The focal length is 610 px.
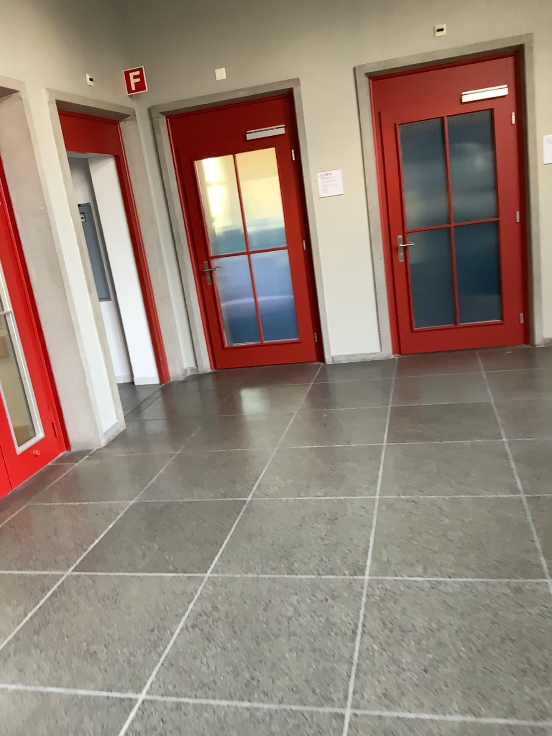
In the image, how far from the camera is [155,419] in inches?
189

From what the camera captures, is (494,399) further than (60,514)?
Yes

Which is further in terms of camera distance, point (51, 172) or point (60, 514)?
point (51, 172)

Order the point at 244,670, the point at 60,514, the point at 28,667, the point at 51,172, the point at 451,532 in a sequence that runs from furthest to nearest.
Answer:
1. the point at 51,172
2. the point at 60,514
3. the point at 451,532
4. the point at 28,667
5. the point at 244,670

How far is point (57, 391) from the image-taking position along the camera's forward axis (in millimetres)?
4324

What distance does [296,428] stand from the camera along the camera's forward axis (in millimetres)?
4246

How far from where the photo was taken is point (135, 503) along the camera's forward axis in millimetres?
3439

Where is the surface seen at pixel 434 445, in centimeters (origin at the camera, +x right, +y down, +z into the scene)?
(93, 47, 364)

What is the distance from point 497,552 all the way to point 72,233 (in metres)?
3.37

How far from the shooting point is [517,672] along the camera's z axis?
6.32ft

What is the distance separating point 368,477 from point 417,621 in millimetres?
1201

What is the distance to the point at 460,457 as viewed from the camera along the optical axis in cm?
344

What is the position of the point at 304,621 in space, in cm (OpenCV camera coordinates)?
(10, 95, 228)

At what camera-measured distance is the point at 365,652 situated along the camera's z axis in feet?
6.85

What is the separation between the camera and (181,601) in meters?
2.50

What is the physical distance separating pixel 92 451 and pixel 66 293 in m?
1.11

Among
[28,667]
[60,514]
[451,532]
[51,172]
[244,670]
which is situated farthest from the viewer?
[51,172]

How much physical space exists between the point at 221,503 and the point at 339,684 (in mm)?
1452

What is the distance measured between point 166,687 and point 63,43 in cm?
425

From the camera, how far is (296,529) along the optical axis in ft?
9.63

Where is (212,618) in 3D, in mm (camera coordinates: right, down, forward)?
(-248, 973, 2367)

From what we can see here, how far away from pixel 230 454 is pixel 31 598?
1554 mm
